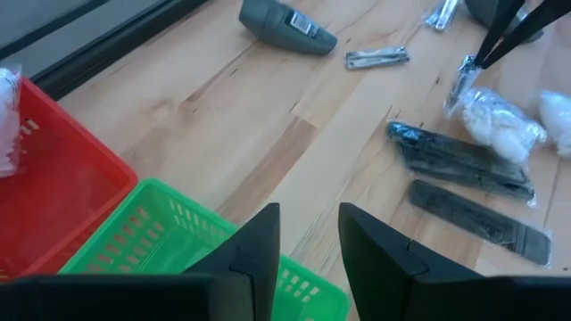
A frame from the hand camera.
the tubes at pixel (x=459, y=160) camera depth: 28.0 cm.
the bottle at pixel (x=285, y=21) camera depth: 31.5 cm.
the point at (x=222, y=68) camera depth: 32.1 cm.
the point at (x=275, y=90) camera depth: 31.2 cm.
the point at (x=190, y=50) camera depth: 33.0 cm.
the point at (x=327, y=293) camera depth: 17.2 cm.
